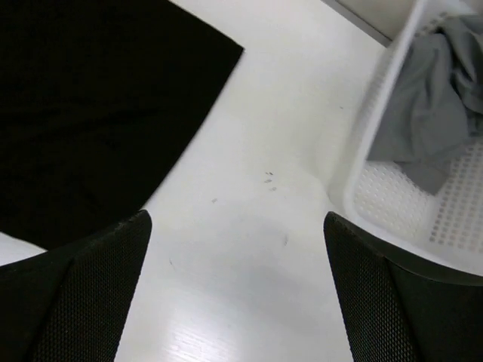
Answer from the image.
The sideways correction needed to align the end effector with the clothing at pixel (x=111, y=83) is 165 mm left.
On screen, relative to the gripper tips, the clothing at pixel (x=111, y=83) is higher.
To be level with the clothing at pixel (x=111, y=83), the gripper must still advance 242 mm.
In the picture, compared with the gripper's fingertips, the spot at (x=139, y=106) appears higher.
